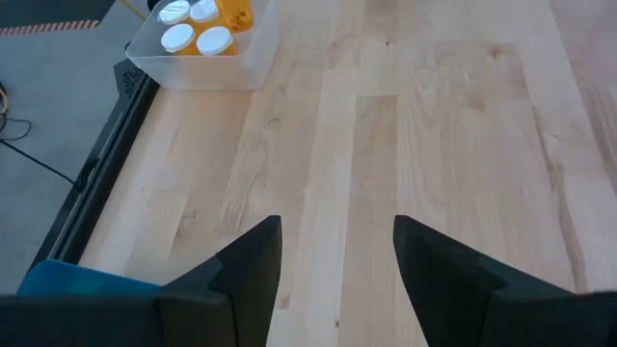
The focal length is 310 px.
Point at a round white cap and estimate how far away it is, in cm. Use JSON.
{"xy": [215, 40], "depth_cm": 38.2}
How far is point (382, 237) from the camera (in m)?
0.296
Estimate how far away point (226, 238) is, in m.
0.327
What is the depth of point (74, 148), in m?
1.696
